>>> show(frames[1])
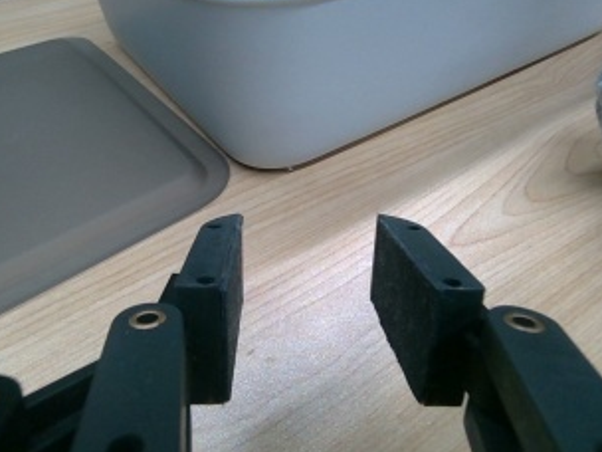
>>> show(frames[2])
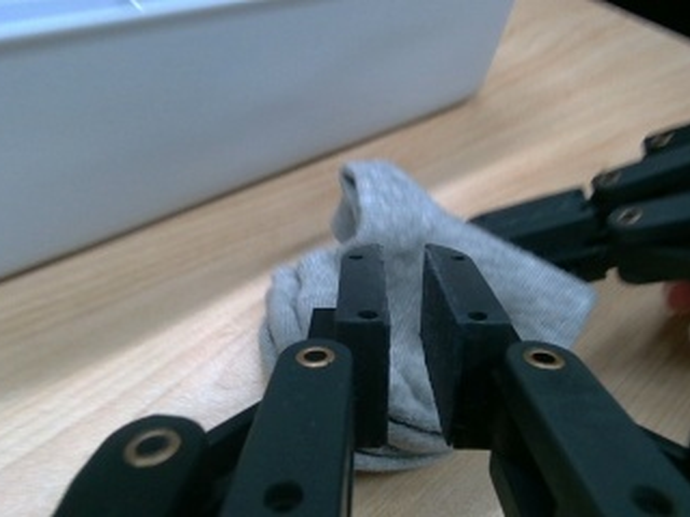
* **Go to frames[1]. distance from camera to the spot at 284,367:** 135 mm
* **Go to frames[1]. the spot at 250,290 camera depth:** 155 mm
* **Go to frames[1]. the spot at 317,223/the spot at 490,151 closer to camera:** The spot at 317,223
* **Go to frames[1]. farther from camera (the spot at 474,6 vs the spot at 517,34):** The spot at 517,34
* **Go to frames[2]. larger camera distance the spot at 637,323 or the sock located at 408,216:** The spot at 637,323
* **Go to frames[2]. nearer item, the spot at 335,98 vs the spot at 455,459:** The spot at 455,459
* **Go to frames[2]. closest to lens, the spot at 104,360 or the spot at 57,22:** The spot at 57,22
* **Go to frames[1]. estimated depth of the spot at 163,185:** 195 mm
